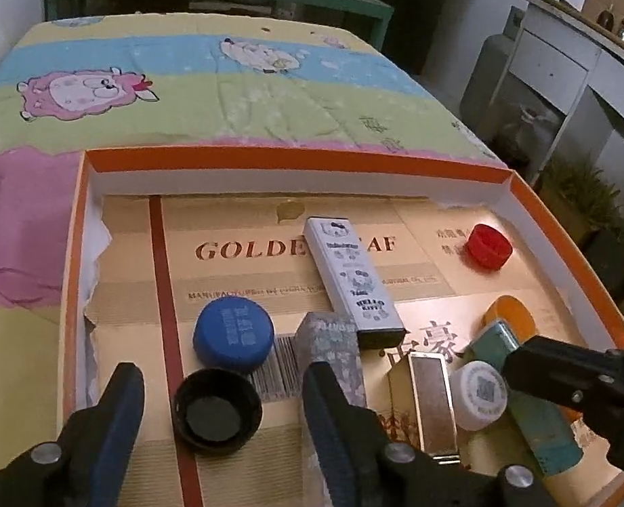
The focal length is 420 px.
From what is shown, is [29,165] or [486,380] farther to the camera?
[29,165]

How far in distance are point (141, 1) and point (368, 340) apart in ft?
4.80

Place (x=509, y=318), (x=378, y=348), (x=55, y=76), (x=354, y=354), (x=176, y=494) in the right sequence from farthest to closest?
(x=55, y=76), (x=509, y=318), (x=378, y=348), (x=354, y=354), (x=176, y=494)

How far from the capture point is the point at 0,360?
0.409ft

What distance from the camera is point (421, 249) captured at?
240mm

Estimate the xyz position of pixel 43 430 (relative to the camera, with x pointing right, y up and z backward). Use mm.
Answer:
(-92, -64, -114)

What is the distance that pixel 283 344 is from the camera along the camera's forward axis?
0.16 metres

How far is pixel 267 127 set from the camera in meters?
0.30

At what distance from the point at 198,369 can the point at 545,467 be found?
163 mm

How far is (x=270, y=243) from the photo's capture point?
208 millimetres

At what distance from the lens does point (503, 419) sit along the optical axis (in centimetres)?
17.3

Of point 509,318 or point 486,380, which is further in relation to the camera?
point 509,318

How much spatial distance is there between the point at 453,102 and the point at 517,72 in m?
0.82

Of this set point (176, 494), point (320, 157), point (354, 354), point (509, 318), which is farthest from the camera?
point (320, 157)

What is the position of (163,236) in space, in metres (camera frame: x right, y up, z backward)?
(-0.071, 0.008, -0.192)

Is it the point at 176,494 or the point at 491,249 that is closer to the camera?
the point at 176,494

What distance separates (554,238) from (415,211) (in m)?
0.11

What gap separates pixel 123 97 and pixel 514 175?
0.31 metres

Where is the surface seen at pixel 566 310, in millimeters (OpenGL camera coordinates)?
(177, -36, -244)

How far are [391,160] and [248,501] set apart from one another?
202 mm

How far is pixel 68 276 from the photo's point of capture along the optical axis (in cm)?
12.7

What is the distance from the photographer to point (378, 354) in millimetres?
176

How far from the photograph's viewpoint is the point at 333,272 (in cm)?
18.4
